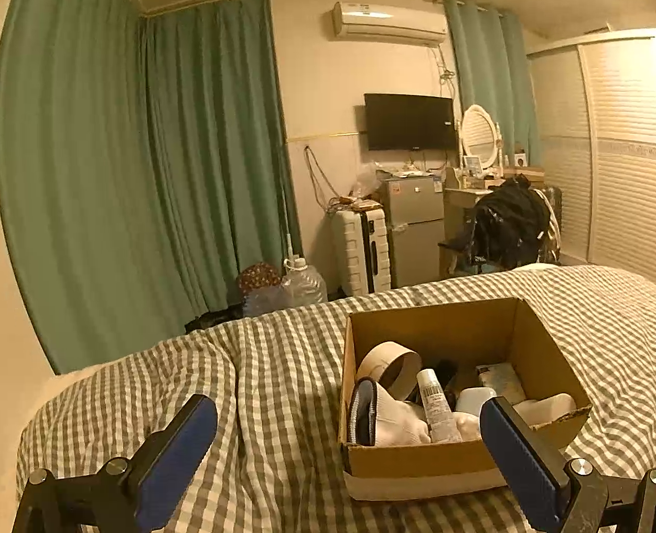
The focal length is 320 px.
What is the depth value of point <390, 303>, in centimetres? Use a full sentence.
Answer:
From the viewpoint of this photo, point <390, 303> is 60.1 centimetres away.
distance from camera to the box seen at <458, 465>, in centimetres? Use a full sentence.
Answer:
Seen from the camera, the box seen at <458, 465> lies at a depth of 21.3 centimetres.
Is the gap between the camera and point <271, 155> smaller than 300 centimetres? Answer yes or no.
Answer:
Yes.
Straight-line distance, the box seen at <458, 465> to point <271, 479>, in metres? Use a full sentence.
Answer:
In the real scene, the box seen at <458, 465> and point <271, 479> are separated by 0.189 metres, point to point.
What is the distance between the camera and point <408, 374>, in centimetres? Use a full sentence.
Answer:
In this image, the depth of point <408, 374> is roughly 34.8 centimetres.
